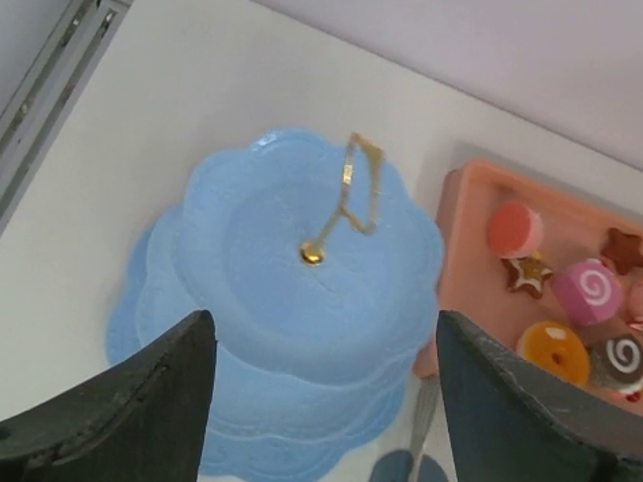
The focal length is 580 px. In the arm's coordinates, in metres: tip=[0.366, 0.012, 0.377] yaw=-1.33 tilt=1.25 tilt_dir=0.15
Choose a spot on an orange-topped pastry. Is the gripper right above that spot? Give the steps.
Orange-topped pastry: at (550, 345)
Spot straight below the gripper: (231, 413)
Error right in the image ≈ 0.292 m
Error up in the image ≈ 0.069 m
Image right, in the arm's axes = (cos(yaw), sin(yaw)) = (cos(-1.33), sin(-1.33)) = (0.238, -0.971)
Image up, in the arm's axes = (-sin(yaw), cos(yaw)) = (0.971, 0.238)
Move = error right × image right + error up × image up = 0.292 × (0.238, -0.971) + 0.069 × (0.971, 0.238) = (0.136, -0.267) m
Goal = tip + move = (0.366, 0.012) + (0.136, -0.267) = (0.502, -0.255) m
Length of the move = √(0.136² + (-0.267)²) = 0.300 m
Lined up (within 0.02 m)? 0.300 ≥ 0.02, so no
